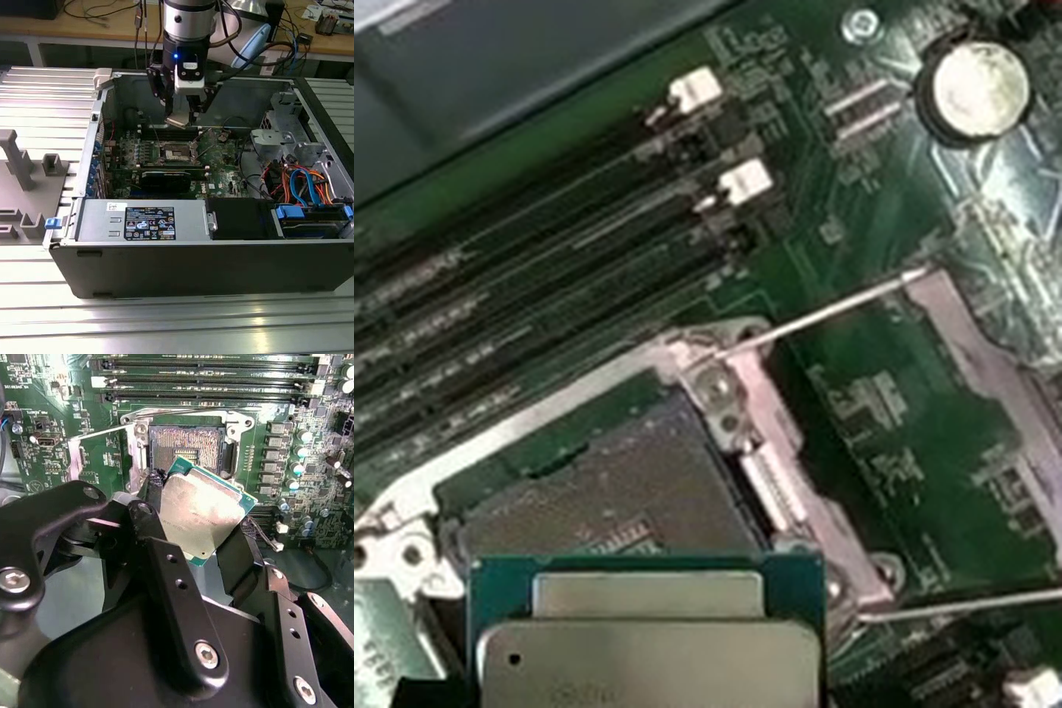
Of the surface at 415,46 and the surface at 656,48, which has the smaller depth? the surface at 415,46
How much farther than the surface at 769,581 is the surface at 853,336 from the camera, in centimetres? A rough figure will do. 10 cm
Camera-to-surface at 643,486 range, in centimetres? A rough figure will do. 26 cm
